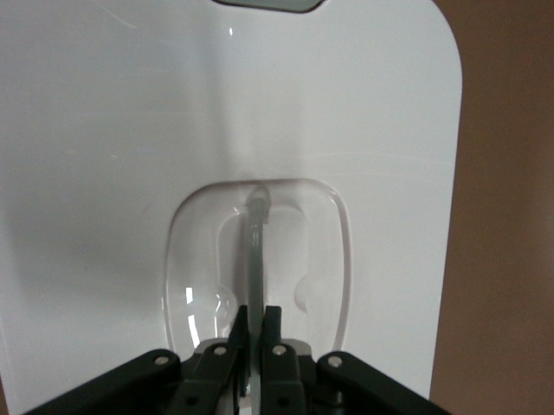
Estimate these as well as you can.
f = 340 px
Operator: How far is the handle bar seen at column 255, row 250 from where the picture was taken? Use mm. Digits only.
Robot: 191
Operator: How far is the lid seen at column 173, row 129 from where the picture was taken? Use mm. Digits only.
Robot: 186
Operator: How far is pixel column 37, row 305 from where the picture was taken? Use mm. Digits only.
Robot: 184
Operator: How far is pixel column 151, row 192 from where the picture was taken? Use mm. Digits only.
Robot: 191
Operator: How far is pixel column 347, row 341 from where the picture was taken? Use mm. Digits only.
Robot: 260
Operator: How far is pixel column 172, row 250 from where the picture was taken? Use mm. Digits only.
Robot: 202
